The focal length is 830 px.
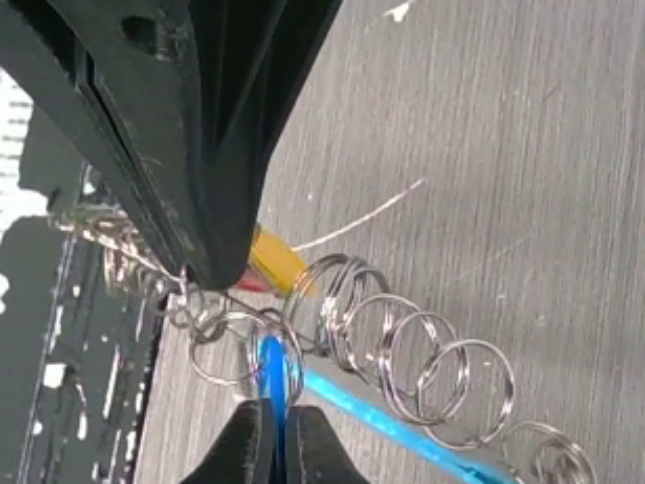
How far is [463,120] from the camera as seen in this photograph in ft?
1.452

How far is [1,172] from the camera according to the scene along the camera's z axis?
0.482 m

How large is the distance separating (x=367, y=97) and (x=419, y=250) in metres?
0.090

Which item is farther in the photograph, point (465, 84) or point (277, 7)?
point (465, 84)

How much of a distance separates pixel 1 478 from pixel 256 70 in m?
0.367

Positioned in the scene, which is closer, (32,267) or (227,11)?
(227,11)

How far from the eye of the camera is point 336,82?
461mm

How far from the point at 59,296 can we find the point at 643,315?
30.8 centimetres

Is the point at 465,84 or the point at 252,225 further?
the point at 465,84

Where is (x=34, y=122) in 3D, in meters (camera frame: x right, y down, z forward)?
(-0.169, -0.070, 0.485)

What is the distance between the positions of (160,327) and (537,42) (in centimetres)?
25.1

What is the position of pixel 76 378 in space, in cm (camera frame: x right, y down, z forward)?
(-13.6, 7.5, 44.4)

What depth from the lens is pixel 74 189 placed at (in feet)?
1.543

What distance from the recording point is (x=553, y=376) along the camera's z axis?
40.2cm

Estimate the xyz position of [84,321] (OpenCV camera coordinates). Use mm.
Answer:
(-132, 44, 451)

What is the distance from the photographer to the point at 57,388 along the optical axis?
1.455ft

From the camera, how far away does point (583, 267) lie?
413 mm

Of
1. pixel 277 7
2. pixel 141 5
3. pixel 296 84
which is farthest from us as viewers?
pixel 296 84

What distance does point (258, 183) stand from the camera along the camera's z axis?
0.178m

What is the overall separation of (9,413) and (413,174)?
0.843 feet

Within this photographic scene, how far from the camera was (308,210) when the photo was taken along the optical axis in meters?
0.445

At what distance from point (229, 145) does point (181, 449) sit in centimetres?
29.9

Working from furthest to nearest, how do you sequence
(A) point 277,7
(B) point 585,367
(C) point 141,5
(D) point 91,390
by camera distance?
1. (D) point 91,390
2. (B) point 585,367
3. (A) point 277,7
4. (C) point 141,5
